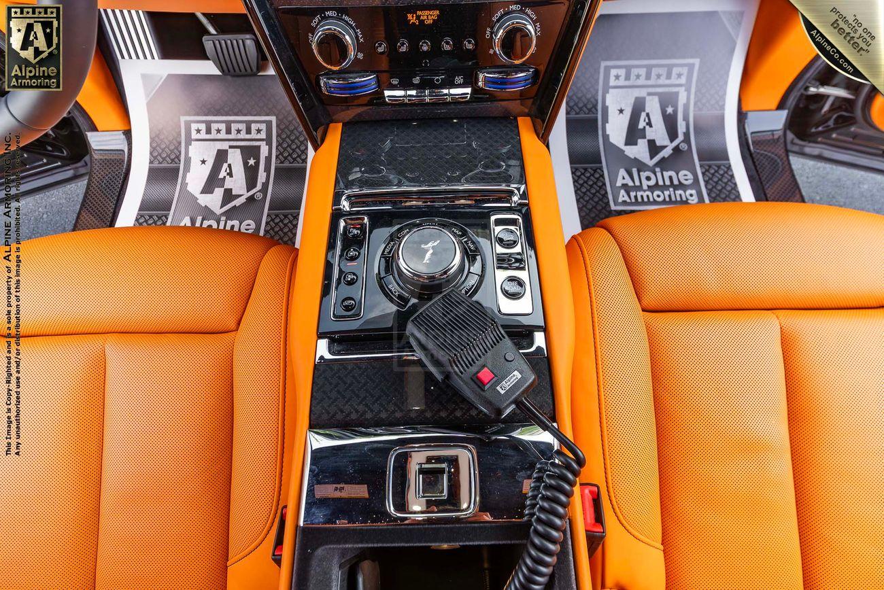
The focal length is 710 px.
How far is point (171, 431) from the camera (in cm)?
75.3
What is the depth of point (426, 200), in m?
0.765
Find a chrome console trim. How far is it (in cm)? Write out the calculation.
Location: (372, 475)
Opposite edges: (301, 480), (551, 454)
Apparent size = √((551 - 301)² + (480 - 454)²) = 251 px
True size ≈ 21.9 cm
Distance = focal length · true size / apparent size = 710 · 21.9 / 251 = 61.9 cm
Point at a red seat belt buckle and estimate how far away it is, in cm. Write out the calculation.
Location: (592, 516)
Opposite edges: (589, 483), (591, 555)
Apparent size = √((591 - 589)² + (555 - 483)²) = 72 px
True size ≈ 6.8 cm
Distance = focal length · true size / apparent size = 710 · 6.8 / 72 = 67.1 cm
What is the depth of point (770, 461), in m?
0.727
